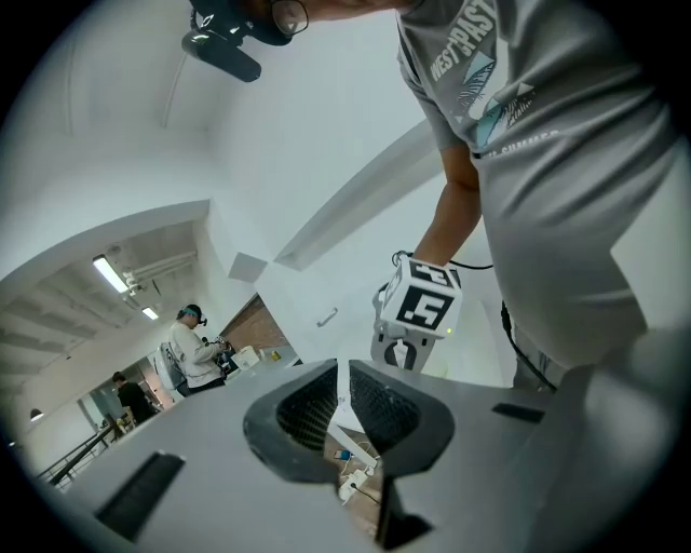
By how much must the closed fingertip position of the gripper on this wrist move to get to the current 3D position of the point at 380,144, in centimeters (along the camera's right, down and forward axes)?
(11.8, -52.4, 35.7)

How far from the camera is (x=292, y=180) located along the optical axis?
0.706m

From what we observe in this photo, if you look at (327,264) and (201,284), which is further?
(201,284)

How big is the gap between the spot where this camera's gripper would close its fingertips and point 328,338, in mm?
1014

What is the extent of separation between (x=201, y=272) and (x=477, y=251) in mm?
3593

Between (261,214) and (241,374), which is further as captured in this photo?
(241,374)

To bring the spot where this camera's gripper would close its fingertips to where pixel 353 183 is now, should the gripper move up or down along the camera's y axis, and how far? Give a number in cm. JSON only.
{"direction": "up", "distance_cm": 44.3}

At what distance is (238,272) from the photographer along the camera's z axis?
1081 millimetres

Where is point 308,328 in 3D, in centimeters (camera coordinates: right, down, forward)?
(-24.9, 34.7, 108.3)

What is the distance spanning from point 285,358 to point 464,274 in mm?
1552

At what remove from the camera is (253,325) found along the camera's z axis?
2082 millimetres

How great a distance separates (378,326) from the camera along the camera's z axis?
0.232 meters

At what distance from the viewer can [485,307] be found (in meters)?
0.565

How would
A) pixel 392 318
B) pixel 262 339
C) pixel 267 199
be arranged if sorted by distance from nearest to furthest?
pixel 392 318, pixel 267 199, pixel 262 339

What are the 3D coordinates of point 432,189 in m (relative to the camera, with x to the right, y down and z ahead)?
(0.343, -0.349, 0.545)

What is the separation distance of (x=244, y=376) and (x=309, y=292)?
1183 millimetres

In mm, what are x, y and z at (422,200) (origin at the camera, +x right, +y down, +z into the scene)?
(314, -316, 582)

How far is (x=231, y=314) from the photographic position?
2.197m

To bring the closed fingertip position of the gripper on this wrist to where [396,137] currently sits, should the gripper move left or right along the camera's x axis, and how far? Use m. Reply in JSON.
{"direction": "right", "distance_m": 0.167}

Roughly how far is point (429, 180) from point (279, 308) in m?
1.197

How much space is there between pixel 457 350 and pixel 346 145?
0.861m

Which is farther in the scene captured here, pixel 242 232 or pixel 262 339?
pixel 262 339

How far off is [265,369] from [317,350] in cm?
65.7

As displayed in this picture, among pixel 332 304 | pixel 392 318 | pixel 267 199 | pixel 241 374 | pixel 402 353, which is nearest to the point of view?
pixel 392 318

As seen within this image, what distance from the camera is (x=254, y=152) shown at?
758mm

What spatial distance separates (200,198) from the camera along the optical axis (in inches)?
32.93

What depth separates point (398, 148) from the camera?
19.04 inches
